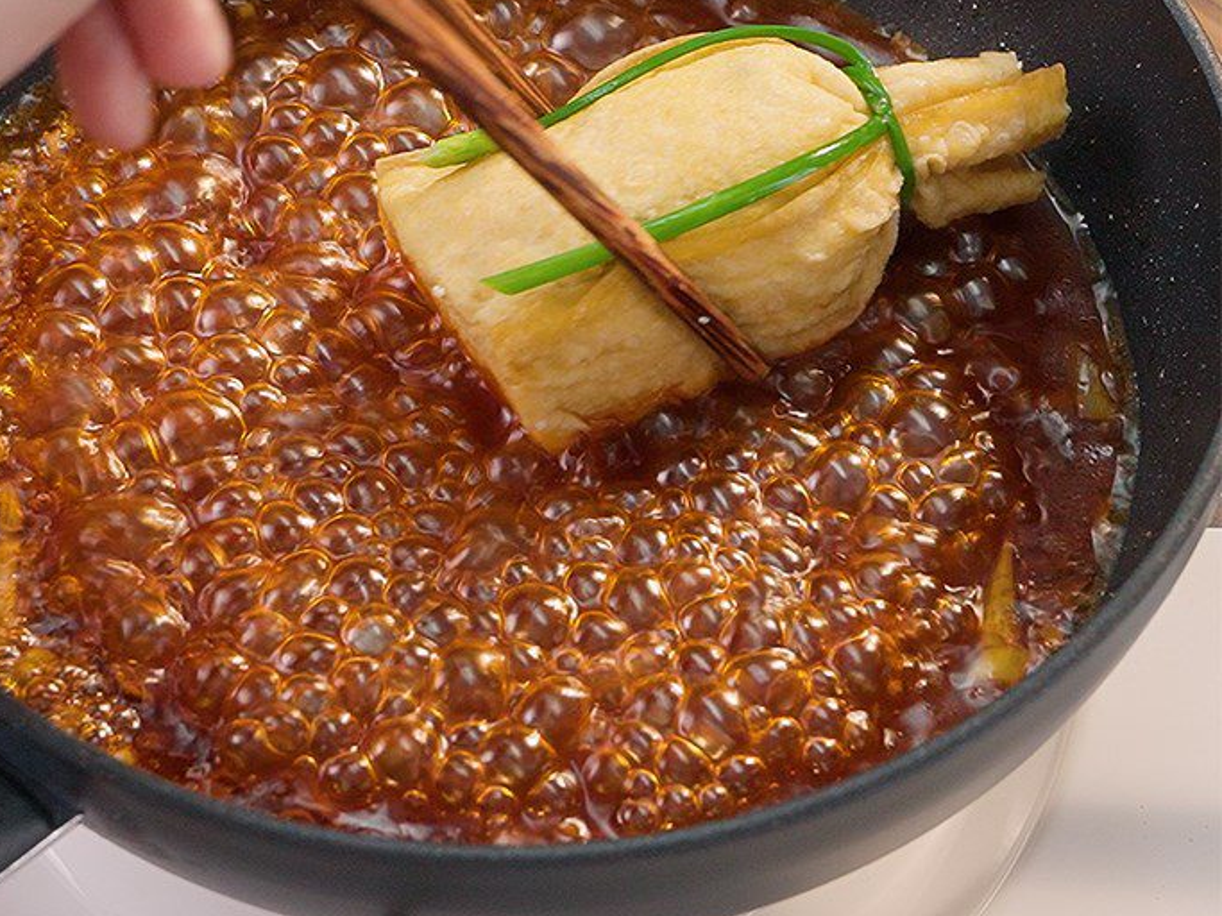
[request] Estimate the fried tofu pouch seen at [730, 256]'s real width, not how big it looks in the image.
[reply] 51 millimeters
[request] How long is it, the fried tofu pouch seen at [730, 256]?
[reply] 105 millimeters
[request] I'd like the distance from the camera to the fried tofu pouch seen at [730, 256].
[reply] 436 millimeters
